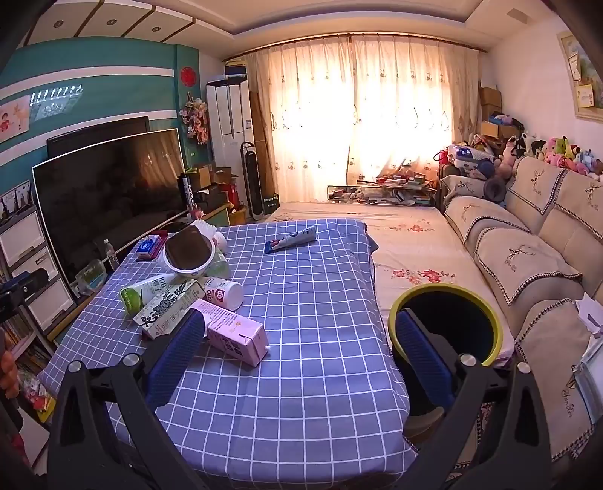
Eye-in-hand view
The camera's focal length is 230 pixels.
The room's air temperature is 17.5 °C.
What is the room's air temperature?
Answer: 17.5 °C
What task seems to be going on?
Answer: Clearing items off a table
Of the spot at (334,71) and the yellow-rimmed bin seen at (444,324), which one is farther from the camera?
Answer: the spot at (334,71)
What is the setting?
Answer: It is a living room with a sofa, a large TV and a cloth-covered table.
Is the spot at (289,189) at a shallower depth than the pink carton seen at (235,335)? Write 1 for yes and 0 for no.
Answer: 0
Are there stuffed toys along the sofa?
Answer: Yes, there are stuffed toys along the top of the sofa.
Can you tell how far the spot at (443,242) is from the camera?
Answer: approximately 155.0 cm
